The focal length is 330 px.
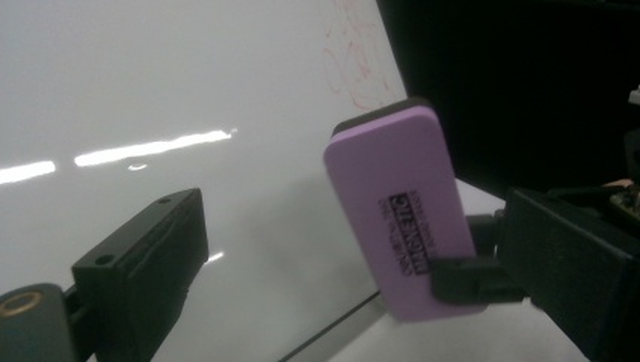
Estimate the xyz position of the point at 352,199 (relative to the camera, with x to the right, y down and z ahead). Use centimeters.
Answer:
(1.4, 0.8, 14.6)

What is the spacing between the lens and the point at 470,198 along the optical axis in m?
0.48

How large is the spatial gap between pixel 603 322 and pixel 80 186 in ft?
0.60

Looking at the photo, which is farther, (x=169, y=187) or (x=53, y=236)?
(x=169, y=187)

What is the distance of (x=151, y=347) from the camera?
66 mm

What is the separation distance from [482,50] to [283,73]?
98.9cm

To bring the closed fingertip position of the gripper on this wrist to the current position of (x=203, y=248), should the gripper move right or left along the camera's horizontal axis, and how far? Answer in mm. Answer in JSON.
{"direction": "left", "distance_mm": 42}

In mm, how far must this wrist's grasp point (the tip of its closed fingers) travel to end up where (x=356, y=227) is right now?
40

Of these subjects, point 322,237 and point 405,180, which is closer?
point 405,180

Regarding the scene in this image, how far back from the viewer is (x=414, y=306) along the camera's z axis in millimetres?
164

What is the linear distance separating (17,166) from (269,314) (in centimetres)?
13.6

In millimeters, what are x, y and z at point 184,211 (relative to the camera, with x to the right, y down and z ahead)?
(-34, 8, 82)

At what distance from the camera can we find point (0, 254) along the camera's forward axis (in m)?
0.12

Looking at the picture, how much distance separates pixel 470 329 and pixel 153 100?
0.924 feet

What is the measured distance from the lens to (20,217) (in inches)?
5.12

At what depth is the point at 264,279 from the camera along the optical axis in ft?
0.62

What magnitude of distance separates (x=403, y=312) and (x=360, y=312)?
10.0 centimetres

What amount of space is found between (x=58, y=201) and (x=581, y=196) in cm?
26.0

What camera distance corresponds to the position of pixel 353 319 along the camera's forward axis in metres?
0.25

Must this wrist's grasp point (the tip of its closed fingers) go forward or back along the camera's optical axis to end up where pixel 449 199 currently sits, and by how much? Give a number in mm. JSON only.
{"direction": "forward", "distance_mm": 28}

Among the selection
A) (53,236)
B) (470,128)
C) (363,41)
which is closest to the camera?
(53,236)

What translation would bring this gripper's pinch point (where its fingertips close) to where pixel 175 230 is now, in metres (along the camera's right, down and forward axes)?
(-0.043, 0.004, -0.037)

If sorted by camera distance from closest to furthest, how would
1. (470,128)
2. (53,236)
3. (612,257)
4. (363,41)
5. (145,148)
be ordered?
(612,257), (53,236), (145,148), (363,41), (470,128)

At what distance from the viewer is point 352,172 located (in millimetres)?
141

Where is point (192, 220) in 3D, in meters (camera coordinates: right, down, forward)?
(-0.033, 0.010, 0.085)

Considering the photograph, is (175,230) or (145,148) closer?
(175,230)

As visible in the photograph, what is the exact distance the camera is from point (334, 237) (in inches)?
8.96
